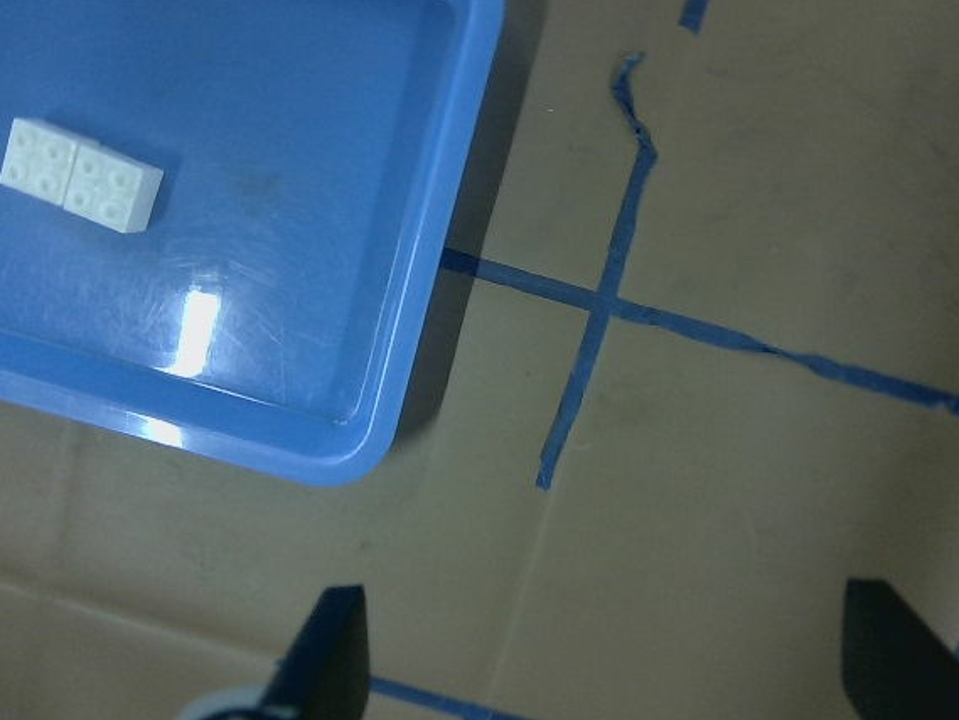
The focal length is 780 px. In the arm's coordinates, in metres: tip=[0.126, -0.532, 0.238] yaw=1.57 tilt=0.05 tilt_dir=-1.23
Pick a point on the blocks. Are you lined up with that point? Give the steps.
Blocks: at (83, 172)
Where the gripper would land: (589, 381)
Gap right in the picture ≈ -0.237 m
Gap up in the picture ≈ 0.107 m
Picture right, in the arm's axes = (cos(yaw), sin(yaw)) = (cos(1.57), sin(1.57)) = (0.001, 1.000)
Picture up, in the arm's axes = (-sin(yaw), cos(yaw)) = (-1.000, 0.001)
Move = gap right · picture right + gap up · picture up = -0.237 · (0.001, 1.000) + 0.107 · (-1.000, 0.001) = (-0.107, -0.237) m
New position = tip + move = (0.126, -0.532) + (-0.107, -0.237) = (0.019, -0.769) m
Length of the move = √((-0.107)² + (-0.237)²) = 0.260 m
Lined up (within 0.02 m)? 0.260 ≥ 0.02, so no
